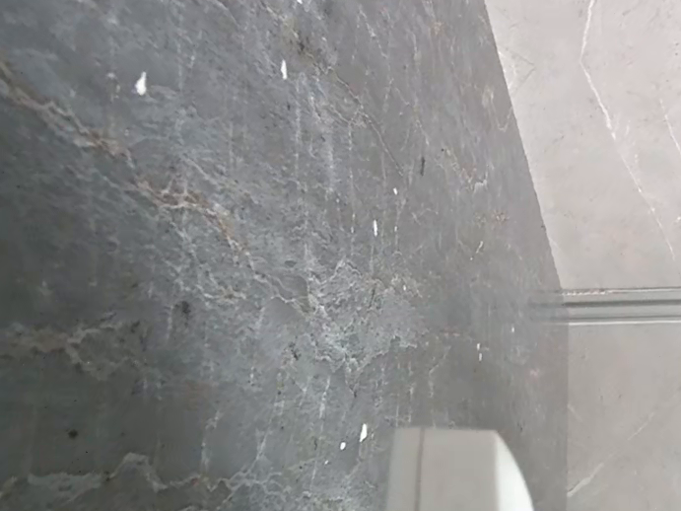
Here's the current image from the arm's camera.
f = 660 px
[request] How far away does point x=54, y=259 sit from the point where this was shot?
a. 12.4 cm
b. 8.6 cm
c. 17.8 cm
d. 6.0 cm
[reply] a
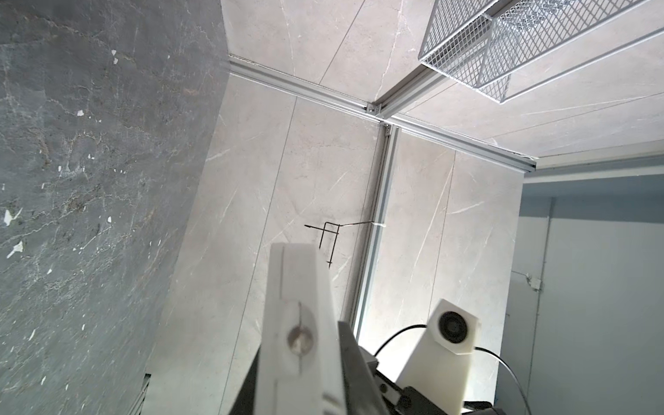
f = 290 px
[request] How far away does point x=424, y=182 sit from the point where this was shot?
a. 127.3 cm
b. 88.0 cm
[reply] b
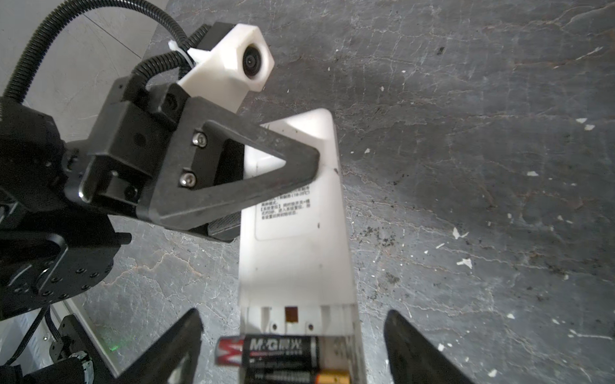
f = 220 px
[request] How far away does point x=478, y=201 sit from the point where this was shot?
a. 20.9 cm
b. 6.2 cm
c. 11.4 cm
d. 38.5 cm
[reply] a
